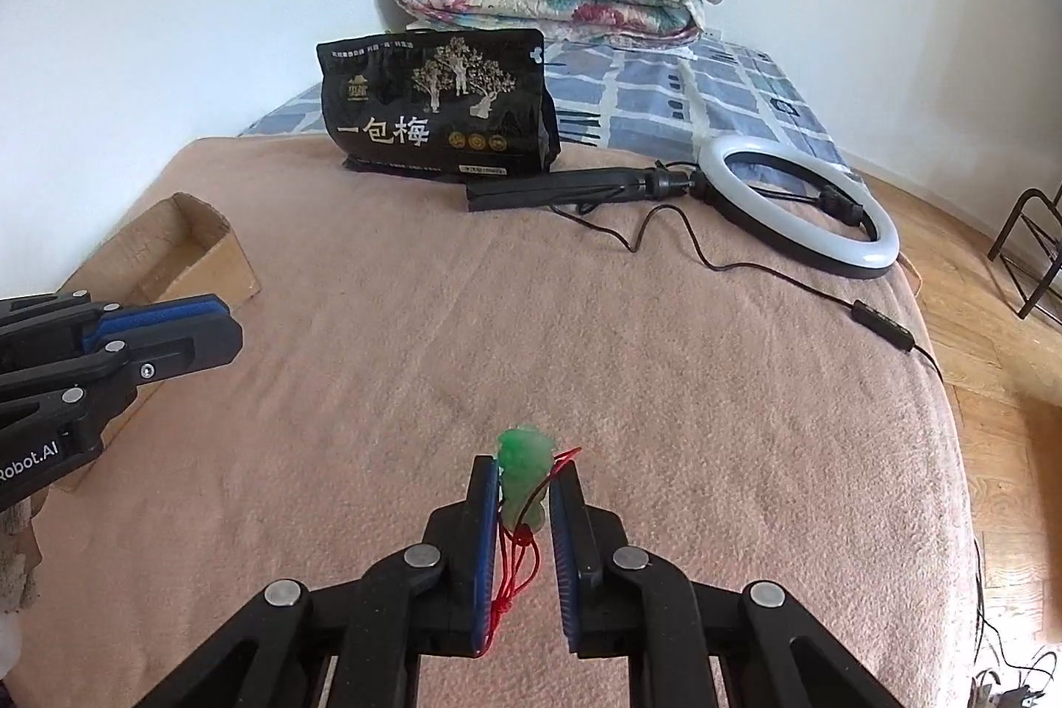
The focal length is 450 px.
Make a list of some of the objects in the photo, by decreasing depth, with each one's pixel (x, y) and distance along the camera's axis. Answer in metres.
cardboard box: [181, 246], 0.371 m
black snack bag: [454, 105], 0.361 m
white ring light: [820, 248], 0.329 m

